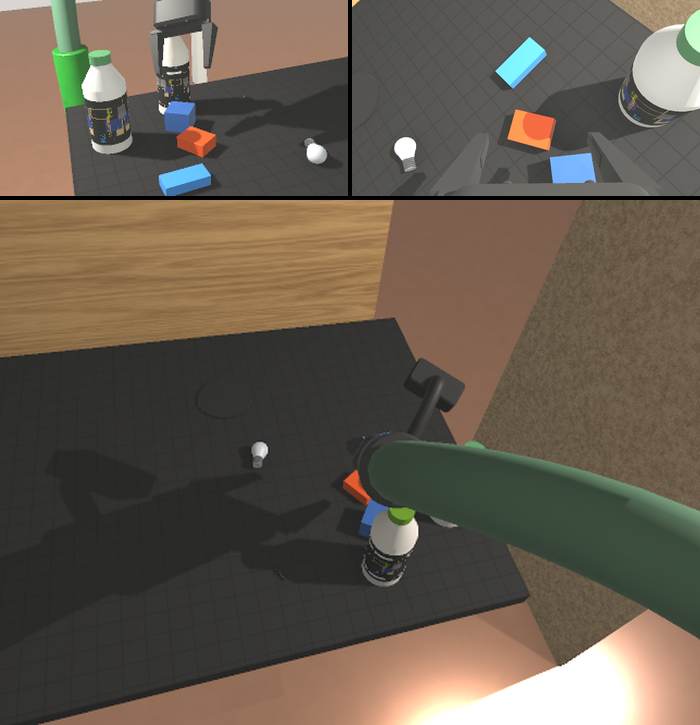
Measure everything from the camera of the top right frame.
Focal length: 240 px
**Question:** For point (534, 126) and the bottle at (664, 76), how much farther from the camera is the first?
A) 16.2 centimeters
B) 11.0 centimeters
**Answer:** B

**Question:** Report the point-to-point distance between the bulb at (406, 152) and the bottle at (664, 76).
A) 28.7 centimeters
B) 44.0 centimeters
C) 103.7 centimeters
D) 67.6 centimeters
**Answer:** A

**Question:** By how much does the camera's distance to point (421, 83) exceed its distance to the bulb at (406, 152)?
A) 14.3 centimeters
B) 6.6 centimeters
C) 4.5 centimeters
D) 9.7 centimeters
**Answer:** C

**Question:** Estimate the real-world distance between point (528, 104) and point (421, 83).
A) 41.9 centimeters
B) 26.0 centimeters
C) 10.0 centimeters
D) 16.2 centimeters
**Answer:** D

**Question:** For this image, is the block at (572, 169) less than 9 centimeters away from the camera?
A) Yes
B) No
**Answer:** B

**Question:** Tell me: point (397, 47) or point (428, 174), which is nearer the camera?
A) point (428, 174)
B) point (397, 47)
**Answer:** A

